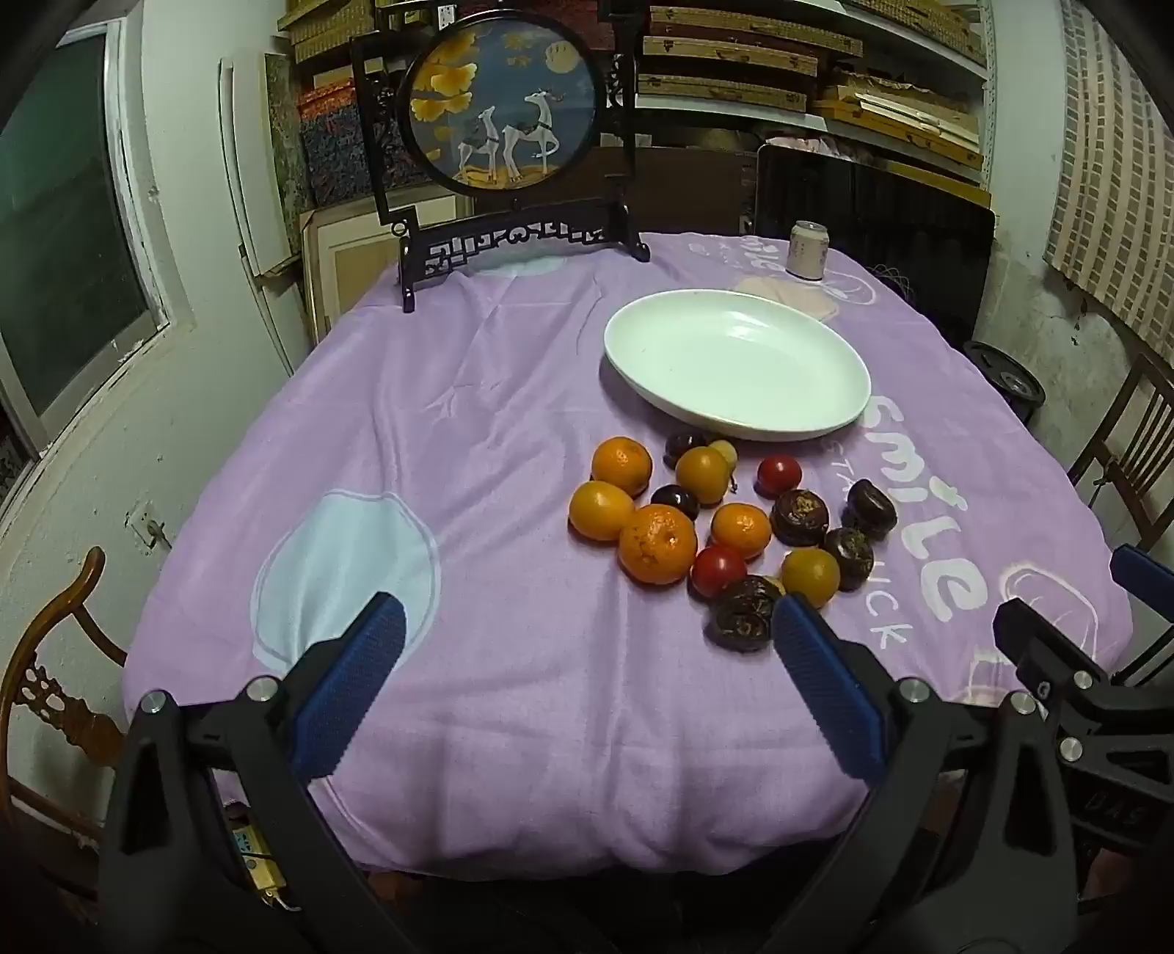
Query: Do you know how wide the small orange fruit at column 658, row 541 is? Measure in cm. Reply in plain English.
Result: The estimated width of the small orange fruit at column 658, row 541 is 4.4cm.
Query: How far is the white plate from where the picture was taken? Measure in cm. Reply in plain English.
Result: The z-distance from the camera to the white plate is 41.7cm.
